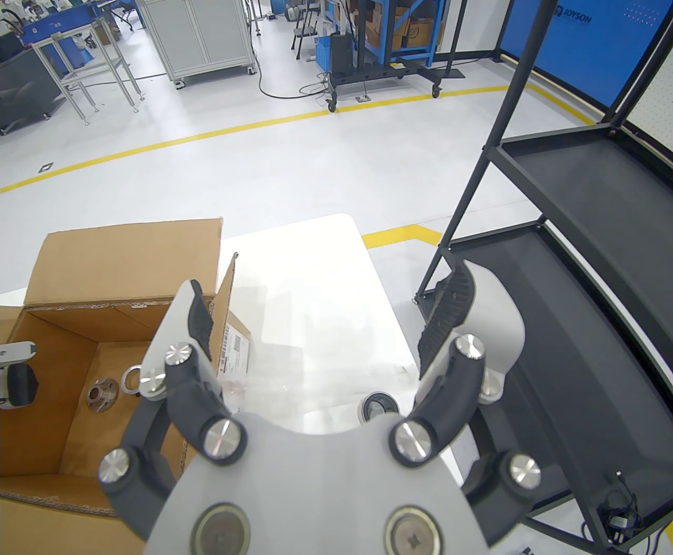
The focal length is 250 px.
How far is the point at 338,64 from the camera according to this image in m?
2.101

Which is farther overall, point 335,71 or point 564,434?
point 335,71

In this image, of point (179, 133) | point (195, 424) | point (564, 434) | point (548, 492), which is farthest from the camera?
point (179, 133)

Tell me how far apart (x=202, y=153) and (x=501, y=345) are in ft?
7.393

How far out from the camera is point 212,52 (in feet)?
7.675

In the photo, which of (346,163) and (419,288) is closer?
(419,288)

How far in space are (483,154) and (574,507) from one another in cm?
115.6

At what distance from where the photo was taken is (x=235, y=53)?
2.394m

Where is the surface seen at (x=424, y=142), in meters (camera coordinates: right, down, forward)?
(0.719, -0.940, 1.820)

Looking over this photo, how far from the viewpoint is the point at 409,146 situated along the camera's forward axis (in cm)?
180.2

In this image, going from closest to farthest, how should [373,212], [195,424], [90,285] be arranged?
[195,424] < [90,285] < [373,212]

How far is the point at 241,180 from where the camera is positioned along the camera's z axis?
168.0cm

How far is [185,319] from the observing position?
9.4 cm

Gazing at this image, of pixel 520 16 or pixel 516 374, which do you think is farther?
pixel 520 16

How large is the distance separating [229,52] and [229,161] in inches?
59.45

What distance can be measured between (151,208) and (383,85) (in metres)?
2.309

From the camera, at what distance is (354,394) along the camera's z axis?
0.409 metres

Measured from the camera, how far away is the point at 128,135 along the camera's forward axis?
6.879 feet

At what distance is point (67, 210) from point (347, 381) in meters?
2.270

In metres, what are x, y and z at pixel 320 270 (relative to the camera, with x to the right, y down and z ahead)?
(-0.015, 0.003, 0.531)

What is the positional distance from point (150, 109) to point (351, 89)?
1.955 meters

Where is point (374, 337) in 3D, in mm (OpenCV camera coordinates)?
(83, 124, 455)

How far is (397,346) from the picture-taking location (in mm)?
444
